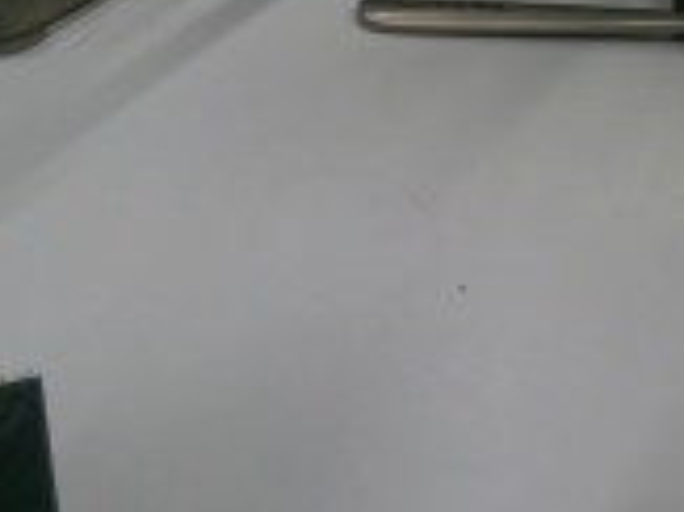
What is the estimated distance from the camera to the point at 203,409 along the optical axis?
6.36 inches

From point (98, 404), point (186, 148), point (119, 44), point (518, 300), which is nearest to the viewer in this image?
point (98, 404)

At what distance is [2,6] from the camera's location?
8.56 inches

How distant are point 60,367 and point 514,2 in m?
0.162

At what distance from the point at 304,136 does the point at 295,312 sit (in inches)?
2.04

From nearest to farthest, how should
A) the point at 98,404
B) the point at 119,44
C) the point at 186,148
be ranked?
the point at 98,404 < the point at 186,148 < the point at 119,44

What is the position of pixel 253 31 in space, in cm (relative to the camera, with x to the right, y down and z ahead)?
(-2.1, -5.6, 23.9)

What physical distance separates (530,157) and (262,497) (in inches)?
4.19

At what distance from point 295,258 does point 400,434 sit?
46 mm

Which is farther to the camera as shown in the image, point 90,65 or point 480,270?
point 90,65

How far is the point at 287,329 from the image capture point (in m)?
0.175

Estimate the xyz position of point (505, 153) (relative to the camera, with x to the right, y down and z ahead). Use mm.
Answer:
(38, -24, 214)

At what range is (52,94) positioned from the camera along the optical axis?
0.714ft

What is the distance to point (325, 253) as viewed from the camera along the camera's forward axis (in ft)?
0.620

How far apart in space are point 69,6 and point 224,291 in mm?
94

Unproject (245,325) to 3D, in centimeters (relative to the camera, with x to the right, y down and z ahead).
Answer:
(-1.8, 1.3, 17.5)

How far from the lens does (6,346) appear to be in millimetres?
169

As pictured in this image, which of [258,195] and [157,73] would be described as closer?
[258,195]

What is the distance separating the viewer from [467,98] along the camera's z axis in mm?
227

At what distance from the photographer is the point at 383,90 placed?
227 millimetres

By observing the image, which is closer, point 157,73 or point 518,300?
point 518,300

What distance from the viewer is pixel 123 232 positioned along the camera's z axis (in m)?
0.189

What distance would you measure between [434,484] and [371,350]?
0.030 meters
